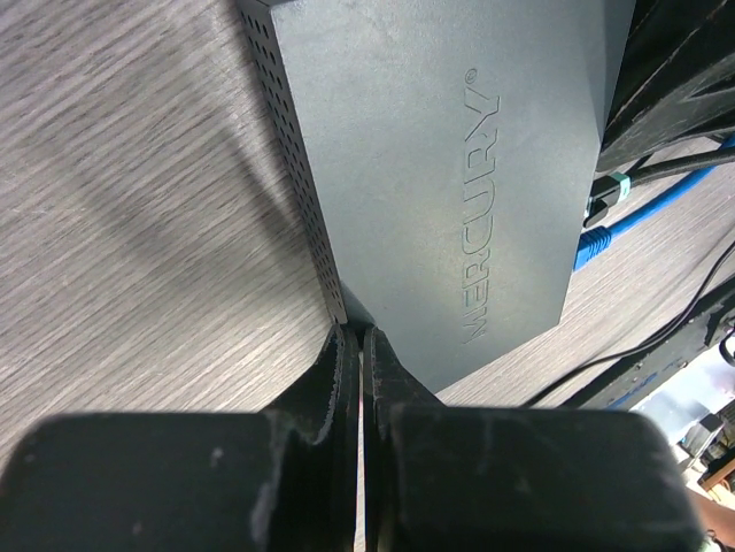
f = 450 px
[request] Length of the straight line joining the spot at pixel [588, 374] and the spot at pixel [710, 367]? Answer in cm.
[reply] 34.3 centimetres.
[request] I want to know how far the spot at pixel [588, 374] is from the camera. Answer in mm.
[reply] 364 millimetres.
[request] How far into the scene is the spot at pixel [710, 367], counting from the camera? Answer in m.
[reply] 0.578 metres.
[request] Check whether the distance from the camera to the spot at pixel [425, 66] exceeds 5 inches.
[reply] No.
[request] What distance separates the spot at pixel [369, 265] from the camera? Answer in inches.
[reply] 5.1 inches.
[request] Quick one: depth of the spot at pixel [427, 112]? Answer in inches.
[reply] 4.2 inches.
